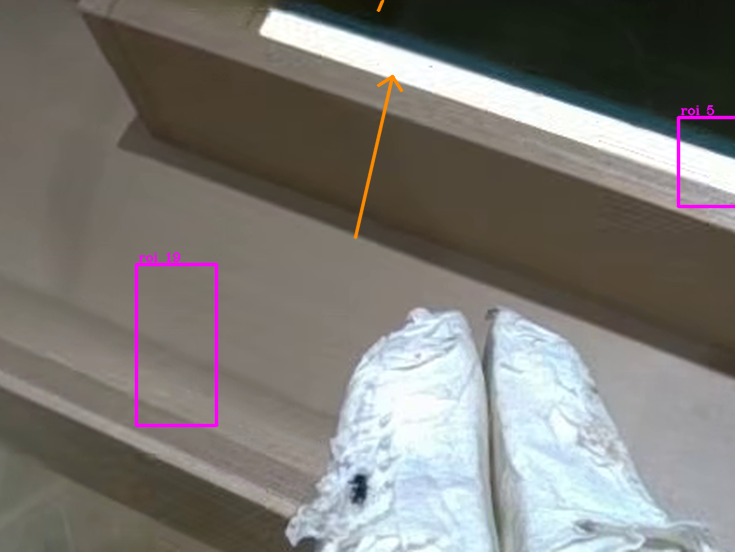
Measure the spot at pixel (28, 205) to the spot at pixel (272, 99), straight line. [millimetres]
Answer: My estimate is 188 millimeters.
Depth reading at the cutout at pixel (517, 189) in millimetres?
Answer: Looks like 528 millimeters.
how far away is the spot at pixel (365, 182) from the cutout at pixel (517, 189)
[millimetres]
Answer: That's roughly 97 millimeters.
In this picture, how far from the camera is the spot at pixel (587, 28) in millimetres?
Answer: About 697 millimeters.
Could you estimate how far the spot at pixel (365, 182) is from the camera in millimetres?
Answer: 594 millimeters or so.
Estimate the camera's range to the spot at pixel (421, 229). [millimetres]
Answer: Close to 613 millimeters.
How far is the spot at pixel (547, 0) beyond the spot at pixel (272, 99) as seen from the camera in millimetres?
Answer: Roughly 145 millimeters.
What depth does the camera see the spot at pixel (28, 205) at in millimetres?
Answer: 665 millimeters, roughly.
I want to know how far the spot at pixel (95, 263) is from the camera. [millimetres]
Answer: Roughly 643 millimeters.
